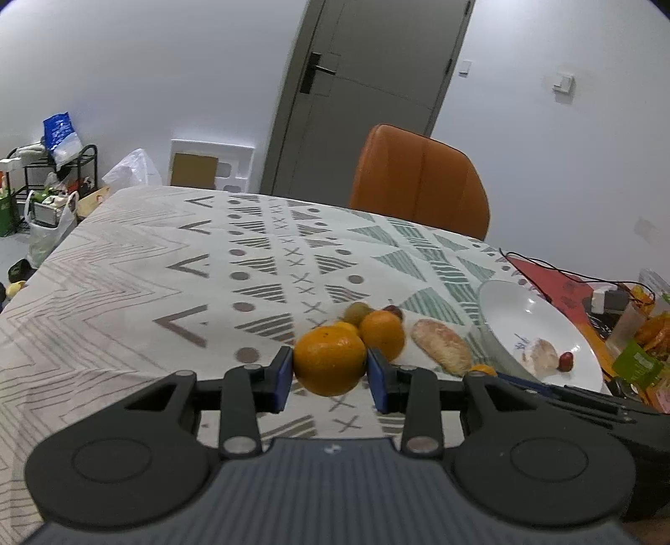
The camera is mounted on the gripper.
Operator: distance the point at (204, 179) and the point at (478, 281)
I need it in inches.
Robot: 58.4
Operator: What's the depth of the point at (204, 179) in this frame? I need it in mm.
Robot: 1492
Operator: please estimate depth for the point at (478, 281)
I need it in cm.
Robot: 44.6
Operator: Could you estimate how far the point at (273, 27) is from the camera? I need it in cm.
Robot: 115.2
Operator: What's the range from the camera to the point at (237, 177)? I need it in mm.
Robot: 1568
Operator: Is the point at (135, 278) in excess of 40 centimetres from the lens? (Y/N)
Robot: N.
